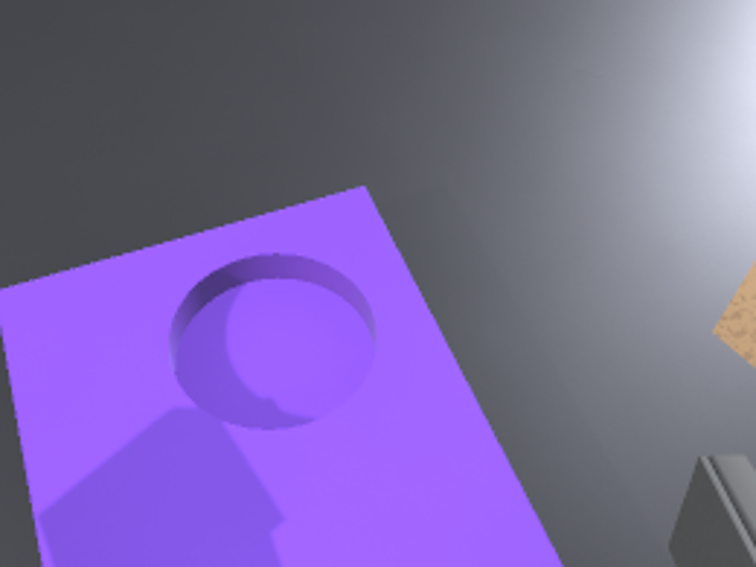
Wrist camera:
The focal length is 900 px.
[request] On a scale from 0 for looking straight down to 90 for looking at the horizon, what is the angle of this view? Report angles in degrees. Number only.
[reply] 36
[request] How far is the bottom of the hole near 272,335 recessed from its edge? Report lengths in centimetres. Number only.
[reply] 0.8
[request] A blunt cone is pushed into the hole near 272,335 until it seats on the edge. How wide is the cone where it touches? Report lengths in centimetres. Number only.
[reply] 3.9
